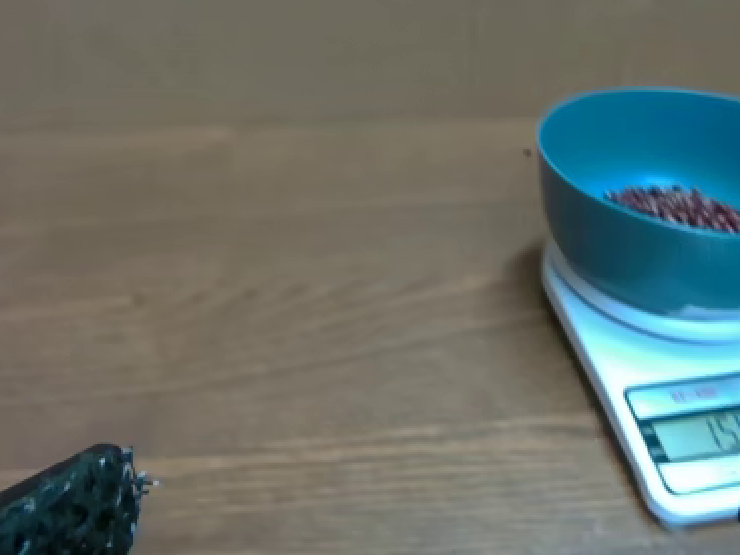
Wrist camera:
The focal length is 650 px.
Prompt: What's the depth to the spot at (x=16, y=303)? [centimeters]
Response: 40.2cm

Prompt: Between the spot at (x=184, y=363) and the spot at (x=60, y=36), how much farther out is the latter? [centimeters]
Response: 20.1cm

Prompt: Estimate how far from the lens the spot at (x=176, y=197) is. [centimeters]
Response: 49.8cm

Prompt: Of the spot at (x=488, y=386) and the spot at (x=510, y=269), which has the smaller depth?
Response: The spot at (x=488, y=386)

Prompt: Please report the distance between the lens and the spot at (x=711, y=96). [centimeters]
Response: 36.8cm

